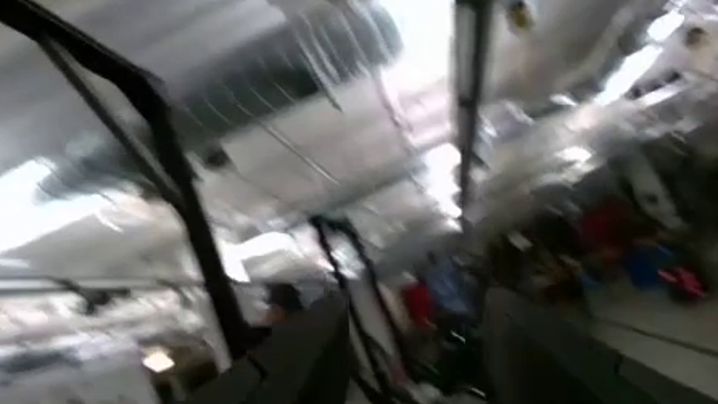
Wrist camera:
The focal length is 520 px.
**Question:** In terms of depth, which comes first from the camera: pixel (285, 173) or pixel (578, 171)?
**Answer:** Pixel (285, 173)

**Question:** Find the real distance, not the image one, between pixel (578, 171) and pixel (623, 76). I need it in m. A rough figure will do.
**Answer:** About 1.2 m

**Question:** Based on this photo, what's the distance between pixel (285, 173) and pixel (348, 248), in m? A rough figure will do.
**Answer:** About 1.1 m

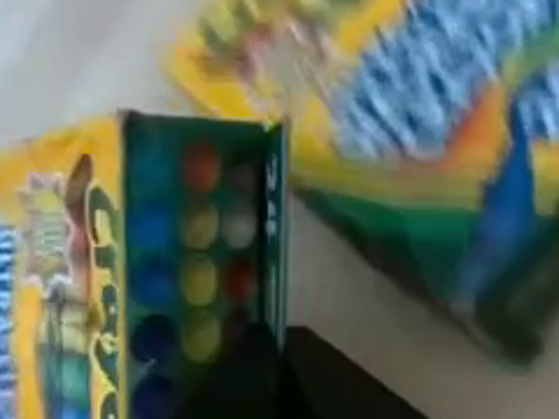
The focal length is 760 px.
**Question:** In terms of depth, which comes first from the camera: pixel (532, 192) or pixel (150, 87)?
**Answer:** Pixel (532, 192)

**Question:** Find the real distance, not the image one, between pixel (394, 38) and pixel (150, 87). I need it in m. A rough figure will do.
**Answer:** About 0.1 m

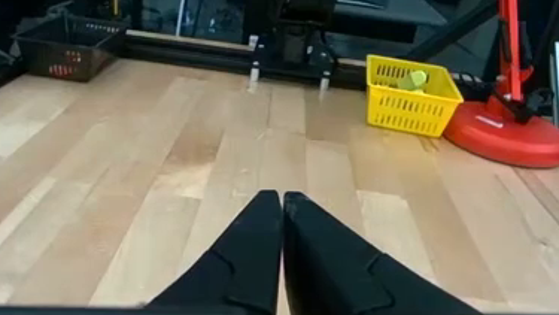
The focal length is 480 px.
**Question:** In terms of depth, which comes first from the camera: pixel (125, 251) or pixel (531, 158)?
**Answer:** Pixel (125, 251)

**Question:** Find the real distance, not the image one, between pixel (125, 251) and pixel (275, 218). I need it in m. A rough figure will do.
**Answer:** About 0.3 m

